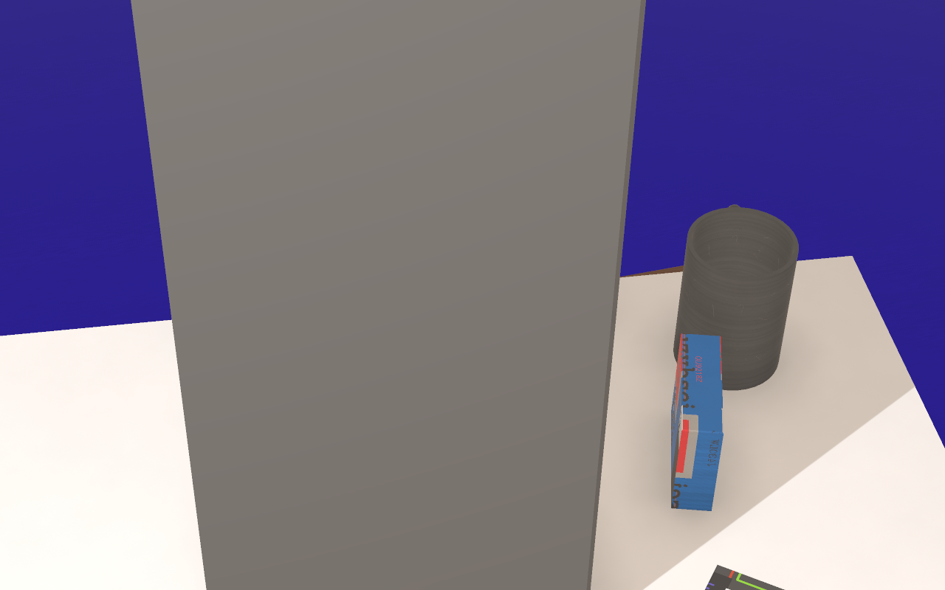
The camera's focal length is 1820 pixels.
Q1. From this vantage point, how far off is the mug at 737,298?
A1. ~1.19 m.

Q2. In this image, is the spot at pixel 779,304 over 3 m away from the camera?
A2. No.

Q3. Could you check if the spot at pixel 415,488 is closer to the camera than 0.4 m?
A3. No.

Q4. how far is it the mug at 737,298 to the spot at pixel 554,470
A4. ~0.26 m.

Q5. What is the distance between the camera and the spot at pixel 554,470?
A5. ~0.99 m.

